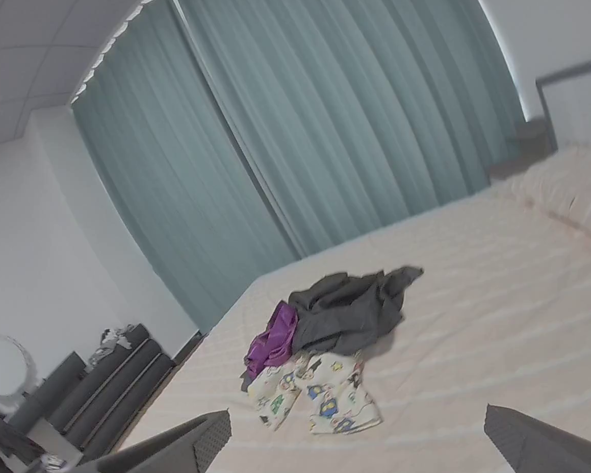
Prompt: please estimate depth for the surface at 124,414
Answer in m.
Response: 1.76 m

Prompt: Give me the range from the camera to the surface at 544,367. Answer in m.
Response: 0.25 m

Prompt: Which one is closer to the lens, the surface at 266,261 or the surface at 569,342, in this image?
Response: The surface at 569,342

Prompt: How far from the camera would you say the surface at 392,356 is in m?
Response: 0.48 m

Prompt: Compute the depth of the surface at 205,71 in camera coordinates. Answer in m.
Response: 1.76 m

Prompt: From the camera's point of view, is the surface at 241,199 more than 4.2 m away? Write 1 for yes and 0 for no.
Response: 0

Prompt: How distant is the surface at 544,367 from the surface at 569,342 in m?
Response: 0.07 m

